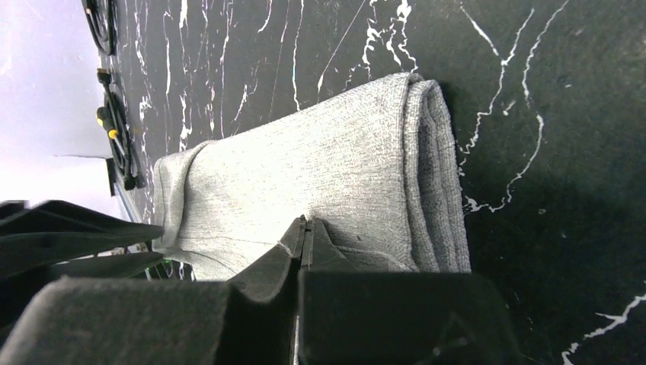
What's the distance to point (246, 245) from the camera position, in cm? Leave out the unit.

20.0

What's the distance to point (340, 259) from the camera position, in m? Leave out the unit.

0.093

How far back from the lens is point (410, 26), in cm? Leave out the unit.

10.1

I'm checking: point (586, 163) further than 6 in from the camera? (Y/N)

N

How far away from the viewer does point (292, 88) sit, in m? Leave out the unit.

0.153

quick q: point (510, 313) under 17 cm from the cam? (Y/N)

Y

